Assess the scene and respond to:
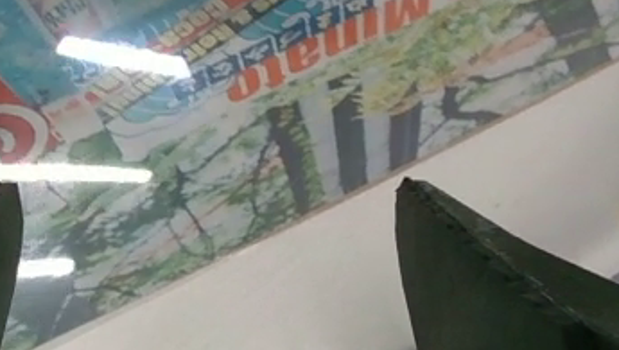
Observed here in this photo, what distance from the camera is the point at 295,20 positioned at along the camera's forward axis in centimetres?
15.9

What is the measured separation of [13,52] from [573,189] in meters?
0.31

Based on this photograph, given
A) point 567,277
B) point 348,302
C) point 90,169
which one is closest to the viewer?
point 567,277

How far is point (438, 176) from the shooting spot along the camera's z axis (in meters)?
0.28

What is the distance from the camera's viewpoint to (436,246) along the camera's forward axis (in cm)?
12.5

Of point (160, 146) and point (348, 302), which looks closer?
point (160, 146)

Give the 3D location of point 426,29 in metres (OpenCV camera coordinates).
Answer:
(0.027, -0.035, 0.187)

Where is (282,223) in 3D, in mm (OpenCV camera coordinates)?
(-10, 15, 255)

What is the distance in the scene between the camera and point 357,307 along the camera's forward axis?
15.59 inches

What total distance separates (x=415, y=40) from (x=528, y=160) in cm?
13.8

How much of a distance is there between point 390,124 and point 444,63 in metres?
0.03

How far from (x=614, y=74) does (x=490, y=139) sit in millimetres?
47

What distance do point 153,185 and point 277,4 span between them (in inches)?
2.48

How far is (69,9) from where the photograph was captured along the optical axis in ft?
0.41

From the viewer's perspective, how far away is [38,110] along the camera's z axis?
146 millimetres

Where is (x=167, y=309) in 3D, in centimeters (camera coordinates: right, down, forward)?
(-5.1, 4.7, 27.6)

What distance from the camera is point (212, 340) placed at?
333mm

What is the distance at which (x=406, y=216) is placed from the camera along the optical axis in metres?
0.14

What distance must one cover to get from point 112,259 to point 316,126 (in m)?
0.07

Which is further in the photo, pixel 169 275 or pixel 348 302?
pixel 348 302

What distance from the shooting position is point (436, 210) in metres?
0.13

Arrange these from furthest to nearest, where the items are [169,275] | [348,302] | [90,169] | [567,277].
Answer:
[348,302] > [169,275] > [90,169] > [567,277]
